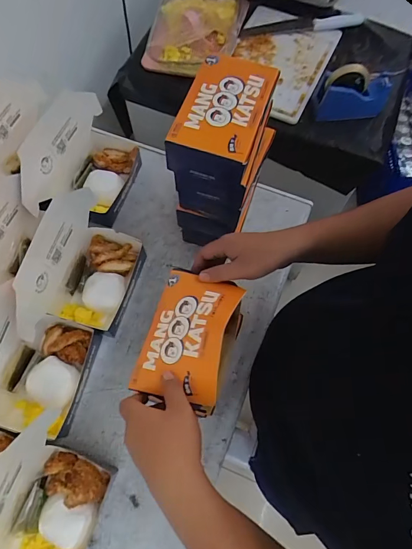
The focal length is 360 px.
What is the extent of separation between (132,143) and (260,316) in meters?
0.478

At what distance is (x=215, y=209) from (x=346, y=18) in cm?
71.5

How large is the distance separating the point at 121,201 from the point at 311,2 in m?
0.736

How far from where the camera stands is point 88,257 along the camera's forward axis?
70.2 cm

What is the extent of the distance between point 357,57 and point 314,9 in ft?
0.547

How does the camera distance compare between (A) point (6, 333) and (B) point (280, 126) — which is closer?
(A) point (6, 333)

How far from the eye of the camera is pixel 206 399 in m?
0.422

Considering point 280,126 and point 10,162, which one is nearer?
point 10,162

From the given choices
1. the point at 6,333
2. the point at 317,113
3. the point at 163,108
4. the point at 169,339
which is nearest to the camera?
the point at 169,339

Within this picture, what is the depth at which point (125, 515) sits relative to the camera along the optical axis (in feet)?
1.863

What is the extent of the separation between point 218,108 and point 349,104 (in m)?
0.473

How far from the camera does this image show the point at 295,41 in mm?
897

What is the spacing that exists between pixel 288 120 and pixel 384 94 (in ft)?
0.692

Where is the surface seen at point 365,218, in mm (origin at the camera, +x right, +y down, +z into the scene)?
(207, -72, 462)

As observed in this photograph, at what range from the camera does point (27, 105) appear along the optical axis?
784 millimetres

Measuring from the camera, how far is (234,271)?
0.468m

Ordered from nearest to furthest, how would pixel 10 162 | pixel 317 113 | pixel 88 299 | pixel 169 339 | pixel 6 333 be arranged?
pixel 169 339 < pixel 6 333 < pixel 88 299 < pixel 10 162 < pixel 317 113

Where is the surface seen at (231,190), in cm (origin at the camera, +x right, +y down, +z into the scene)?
(3.7, -12.3, 52.7)

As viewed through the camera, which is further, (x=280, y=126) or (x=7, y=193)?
(x=280, y=126)

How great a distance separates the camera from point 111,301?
2.216 feet

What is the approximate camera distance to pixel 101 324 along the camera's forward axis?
2.224 feet

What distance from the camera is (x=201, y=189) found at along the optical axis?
1.780ft

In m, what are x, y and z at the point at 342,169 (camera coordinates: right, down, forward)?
(0.322, -0.249, 0.844)
